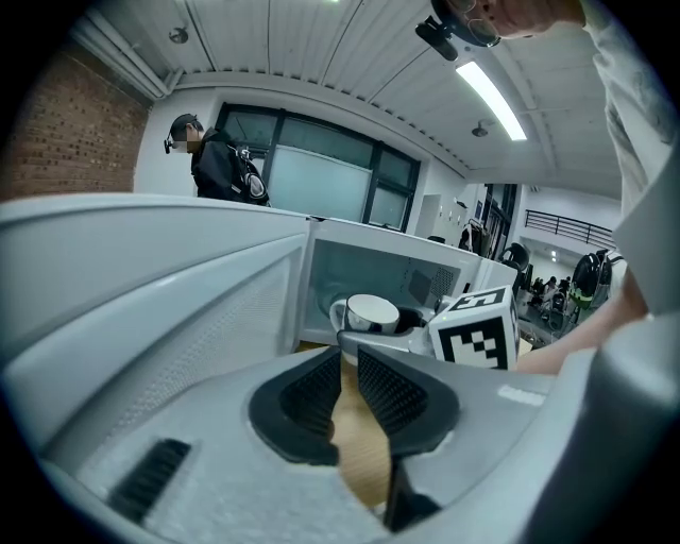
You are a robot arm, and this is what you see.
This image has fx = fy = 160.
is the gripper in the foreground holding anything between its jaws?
no, nothing
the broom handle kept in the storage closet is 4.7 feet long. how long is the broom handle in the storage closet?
the broom handle is 4.7 feet long.
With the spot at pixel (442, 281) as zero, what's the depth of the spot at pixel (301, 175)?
180.7 cm
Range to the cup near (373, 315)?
19.9 cm
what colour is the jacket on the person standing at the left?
black
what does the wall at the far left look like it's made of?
brick
